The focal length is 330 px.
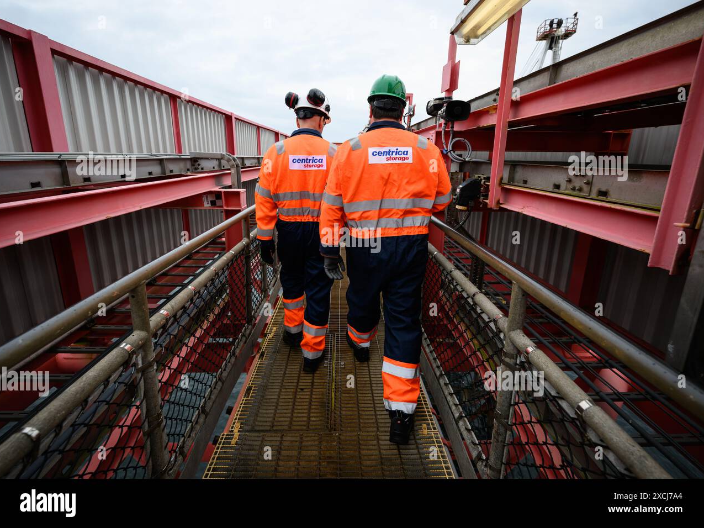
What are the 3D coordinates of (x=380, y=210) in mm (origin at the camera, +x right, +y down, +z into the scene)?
(174, -326, 2014)

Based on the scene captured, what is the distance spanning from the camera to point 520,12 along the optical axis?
266cm

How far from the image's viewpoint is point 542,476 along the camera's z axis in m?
2.95

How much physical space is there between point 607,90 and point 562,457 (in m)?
2.14

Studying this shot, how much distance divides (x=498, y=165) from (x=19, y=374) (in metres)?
4.24

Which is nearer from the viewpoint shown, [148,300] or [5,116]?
[5,116]

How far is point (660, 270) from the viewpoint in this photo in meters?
3.68

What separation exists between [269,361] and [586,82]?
3220 millimetres

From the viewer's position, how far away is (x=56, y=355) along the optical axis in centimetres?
280

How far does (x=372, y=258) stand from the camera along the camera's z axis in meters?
2.04

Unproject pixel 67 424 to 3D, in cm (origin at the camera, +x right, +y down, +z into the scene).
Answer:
(-93, 52, 106)

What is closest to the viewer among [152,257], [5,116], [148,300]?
[5,116]

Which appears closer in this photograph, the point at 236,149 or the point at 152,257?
the point at 152,257

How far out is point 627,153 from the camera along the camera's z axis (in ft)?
14.2

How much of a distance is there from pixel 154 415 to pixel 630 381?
2563mm

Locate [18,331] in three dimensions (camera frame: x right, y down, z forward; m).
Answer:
(-3.10, 0.62, 3.05)

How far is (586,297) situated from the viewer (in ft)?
15.3

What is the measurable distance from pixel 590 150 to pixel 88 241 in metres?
6.34

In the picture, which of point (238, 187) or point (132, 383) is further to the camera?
point (238, 187)

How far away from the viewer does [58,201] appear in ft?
6.47

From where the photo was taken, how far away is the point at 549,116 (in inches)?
140

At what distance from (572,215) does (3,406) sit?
15.1 feet

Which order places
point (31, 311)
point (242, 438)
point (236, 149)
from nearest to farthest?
point (242, 438), point (31, 311), point (236, 149)
